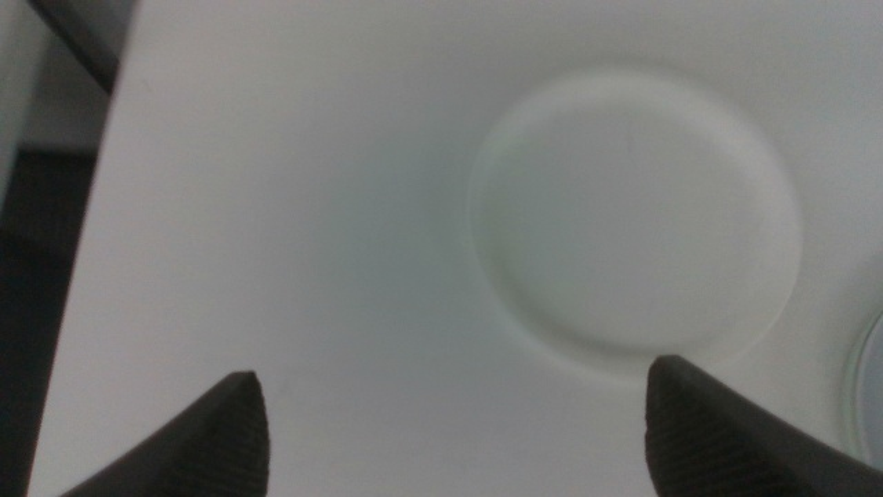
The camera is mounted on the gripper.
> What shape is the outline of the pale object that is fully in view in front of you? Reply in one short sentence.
Its outline is round.
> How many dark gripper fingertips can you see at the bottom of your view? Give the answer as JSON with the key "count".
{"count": 2}
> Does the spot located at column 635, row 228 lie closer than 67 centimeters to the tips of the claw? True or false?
true
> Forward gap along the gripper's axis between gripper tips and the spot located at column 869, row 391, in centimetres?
18.9 centimeters
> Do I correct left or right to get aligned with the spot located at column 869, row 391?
right
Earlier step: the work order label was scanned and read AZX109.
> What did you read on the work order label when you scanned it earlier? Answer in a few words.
It read AZX109
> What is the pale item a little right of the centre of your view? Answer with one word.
Plate
